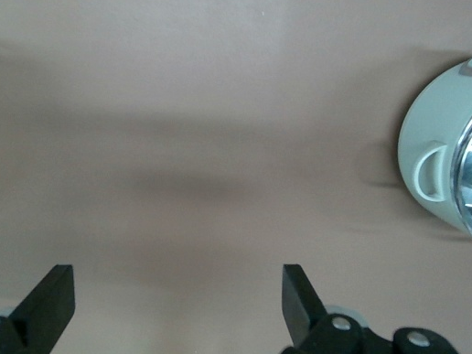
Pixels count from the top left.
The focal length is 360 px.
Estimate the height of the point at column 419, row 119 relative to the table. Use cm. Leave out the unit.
5.0
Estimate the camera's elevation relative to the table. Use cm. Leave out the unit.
52.1
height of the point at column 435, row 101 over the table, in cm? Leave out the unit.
5.8
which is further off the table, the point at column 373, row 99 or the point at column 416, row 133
point at column 416, row 133
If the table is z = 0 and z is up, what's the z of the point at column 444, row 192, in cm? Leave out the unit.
12.1
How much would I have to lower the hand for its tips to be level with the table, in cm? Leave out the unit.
37.4
